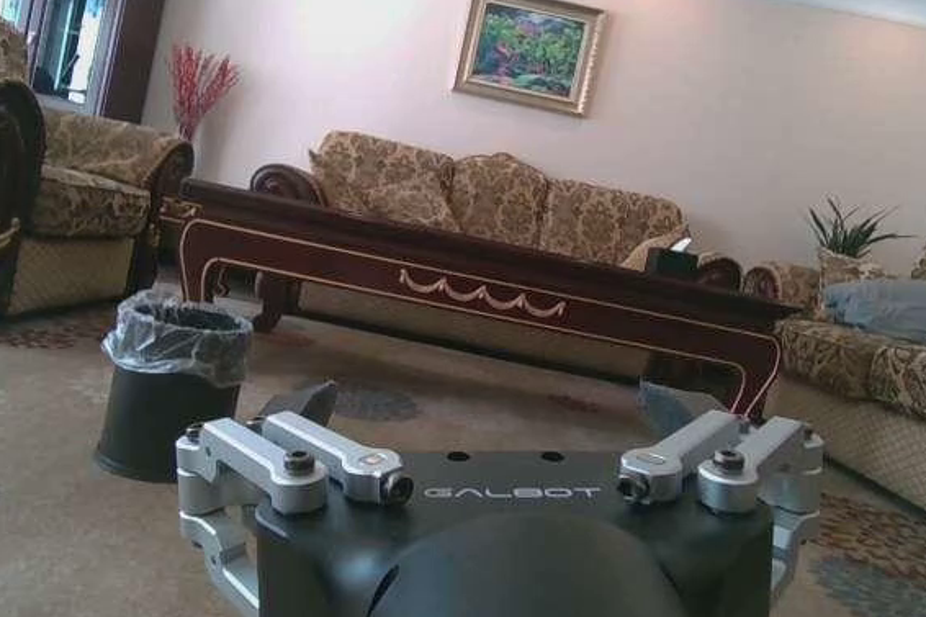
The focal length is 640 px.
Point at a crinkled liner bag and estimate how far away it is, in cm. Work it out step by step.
Position in the image: (166, 334)
Opposite edges: (116, 326), (248, 350)
Size in pixels = √((248 − 116)² + (350 − 326)²) = 134 px
Actual size ≈ 21.8 cm
Depth = focal length × actual size / size in pixels = 640 × 21.8 / 134 = 104.1 cm
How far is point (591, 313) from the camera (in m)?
1.73
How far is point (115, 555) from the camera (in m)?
0.82
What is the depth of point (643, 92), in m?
3.78
